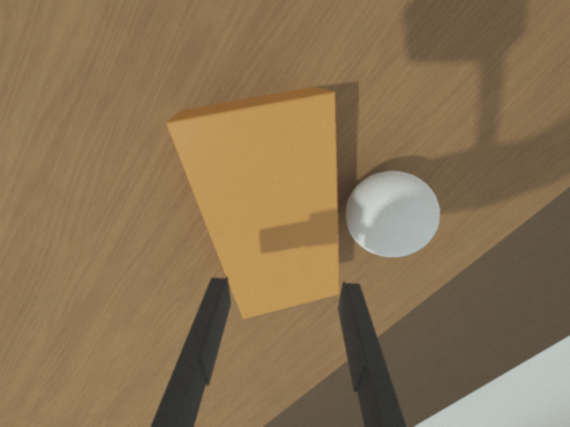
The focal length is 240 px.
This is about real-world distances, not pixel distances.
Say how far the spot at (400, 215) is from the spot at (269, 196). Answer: ~0.086 metres.
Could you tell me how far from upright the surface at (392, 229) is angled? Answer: ~56°.
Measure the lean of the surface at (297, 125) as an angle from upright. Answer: ~90°.
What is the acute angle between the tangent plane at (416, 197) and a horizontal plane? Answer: ~50°.
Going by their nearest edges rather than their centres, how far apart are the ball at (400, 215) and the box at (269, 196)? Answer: ~0.012 metres.
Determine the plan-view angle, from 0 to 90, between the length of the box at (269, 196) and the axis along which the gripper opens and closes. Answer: ~81°.
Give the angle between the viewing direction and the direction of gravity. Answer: ~33°.
